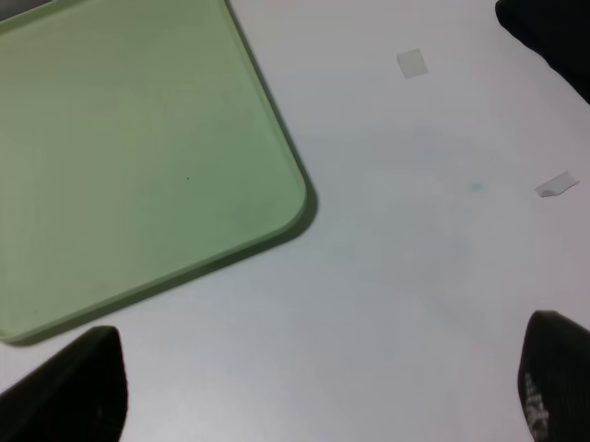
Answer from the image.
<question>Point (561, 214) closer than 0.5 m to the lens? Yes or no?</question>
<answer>Yes</answer>
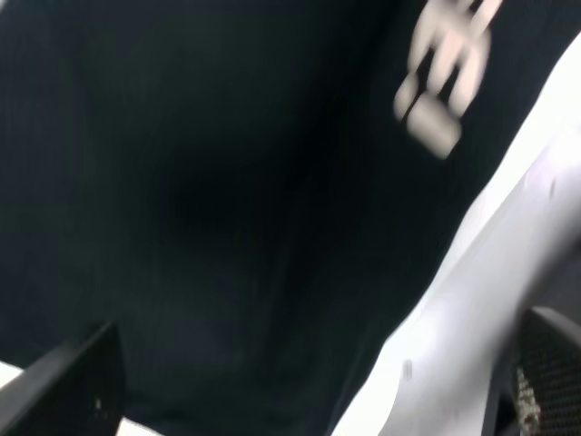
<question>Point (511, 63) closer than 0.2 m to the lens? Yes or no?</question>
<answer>No</answer>
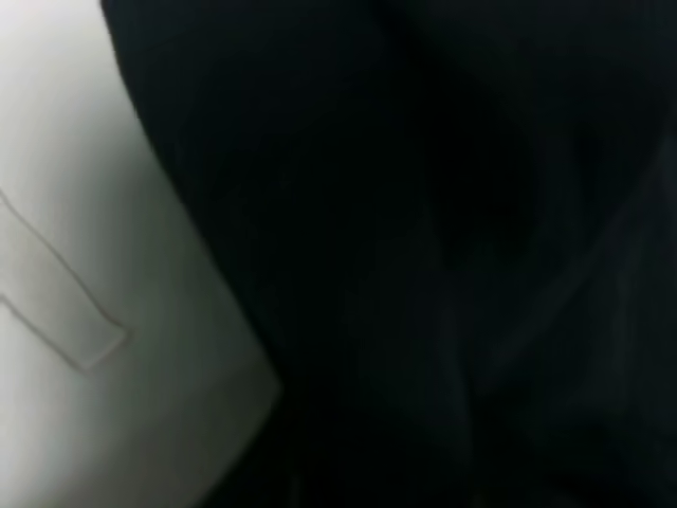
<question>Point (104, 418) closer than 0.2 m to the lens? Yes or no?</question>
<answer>Yes</answer>
